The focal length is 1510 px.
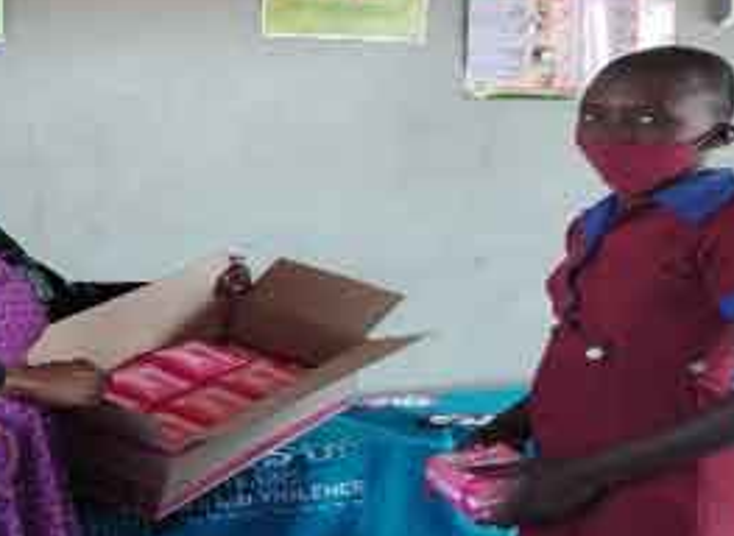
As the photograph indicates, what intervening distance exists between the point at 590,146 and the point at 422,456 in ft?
2.74

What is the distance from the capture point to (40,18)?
8.86 feet

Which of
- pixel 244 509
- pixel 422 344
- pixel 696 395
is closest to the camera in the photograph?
pixel 696 395

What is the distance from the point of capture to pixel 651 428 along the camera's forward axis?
1.87m

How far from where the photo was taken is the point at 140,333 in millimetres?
2167

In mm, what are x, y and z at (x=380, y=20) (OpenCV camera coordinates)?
(25, -468, 2940)

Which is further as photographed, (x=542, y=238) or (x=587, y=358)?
(x=542, y=238)

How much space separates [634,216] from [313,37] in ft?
3.67

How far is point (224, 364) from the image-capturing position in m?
2.17

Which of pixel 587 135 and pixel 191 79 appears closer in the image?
pixel 587 135

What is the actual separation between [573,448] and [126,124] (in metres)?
1.21

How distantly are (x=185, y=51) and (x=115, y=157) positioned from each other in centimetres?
23

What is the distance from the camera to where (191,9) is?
2804 mm

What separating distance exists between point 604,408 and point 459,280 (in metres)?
1.20

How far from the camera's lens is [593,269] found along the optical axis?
196 cm

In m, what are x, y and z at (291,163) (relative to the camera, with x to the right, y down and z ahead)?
(-0.15, -0.20, 2.93)

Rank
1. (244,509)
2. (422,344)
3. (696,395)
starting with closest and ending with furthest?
1. (696,395)
2. (244,509)
3. (422,344)

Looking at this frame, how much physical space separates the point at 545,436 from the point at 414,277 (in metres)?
1.08

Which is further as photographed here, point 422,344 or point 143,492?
point 422,344

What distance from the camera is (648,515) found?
1.87m

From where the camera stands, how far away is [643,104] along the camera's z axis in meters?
1.92

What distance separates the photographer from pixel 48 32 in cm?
271

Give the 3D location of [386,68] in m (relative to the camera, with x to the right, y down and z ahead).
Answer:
(0.04, -0.38, 2.97)
